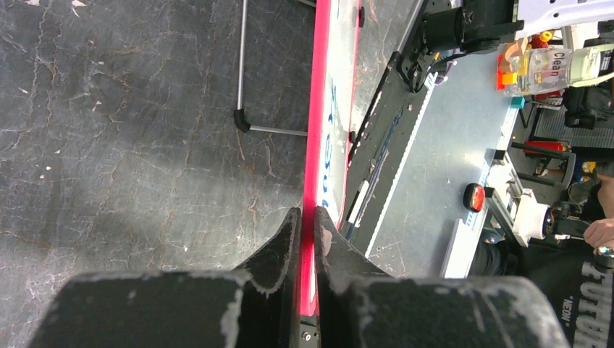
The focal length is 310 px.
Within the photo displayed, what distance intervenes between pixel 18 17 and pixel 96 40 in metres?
0.043

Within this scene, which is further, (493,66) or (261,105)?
(493,66)

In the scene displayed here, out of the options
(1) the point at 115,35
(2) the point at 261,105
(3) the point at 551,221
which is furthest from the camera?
(3) the point at 551,221

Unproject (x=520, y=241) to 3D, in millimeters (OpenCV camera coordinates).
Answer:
(646, 206, 958)

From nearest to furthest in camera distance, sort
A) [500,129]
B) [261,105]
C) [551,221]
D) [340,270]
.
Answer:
[340,270] < [261,105] < [500,129] < [551,221]

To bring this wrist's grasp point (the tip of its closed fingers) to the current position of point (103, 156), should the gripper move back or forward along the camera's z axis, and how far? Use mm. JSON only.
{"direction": "forward", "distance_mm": 105}

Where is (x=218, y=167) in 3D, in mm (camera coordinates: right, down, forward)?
(-96, -8, 321)

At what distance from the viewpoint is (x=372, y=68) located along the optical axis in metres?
0.468

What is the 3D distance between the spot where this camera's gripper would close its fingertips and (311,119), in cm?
4.5

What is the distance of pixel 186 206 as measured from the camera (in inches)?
12.01

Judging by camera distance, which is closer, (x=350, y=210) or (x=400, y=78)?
(x=350, y=210)

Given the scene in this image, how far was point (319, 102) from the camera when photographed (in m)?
0.132

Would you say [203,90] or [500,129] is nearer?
[203,90]

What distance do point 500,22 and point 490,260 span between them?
0.739 meters

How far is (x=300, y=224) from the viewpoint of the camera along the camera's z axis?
0.119m

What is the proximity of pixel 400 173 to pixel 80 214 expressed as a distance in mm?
456

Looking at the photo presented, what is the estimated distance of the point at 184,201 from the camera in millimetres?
303

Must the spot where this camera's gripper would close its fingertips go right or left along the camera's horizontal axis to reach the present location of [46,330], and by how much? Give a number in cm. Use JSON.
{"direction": "left", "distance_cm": 2.6}

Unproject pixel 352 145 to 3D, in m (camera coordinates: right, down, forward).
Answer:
(0.060, -0.044, 0.459)

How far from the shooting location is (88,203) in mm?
251

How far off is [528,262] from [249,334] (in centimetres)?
112.9

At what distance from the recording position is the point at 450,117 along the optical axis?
647 millimetres

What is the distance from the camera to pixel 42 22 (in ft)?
0.722

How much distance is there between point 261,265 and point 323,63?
3.44 inches

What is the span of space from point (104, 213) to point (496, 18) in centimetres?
52.0

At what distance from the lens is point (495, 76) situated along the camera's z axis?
79.0 centimetres

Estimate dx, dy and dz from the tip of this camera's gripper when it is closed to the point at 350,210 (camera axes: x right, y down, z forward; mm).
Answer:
(60, 35, 325)
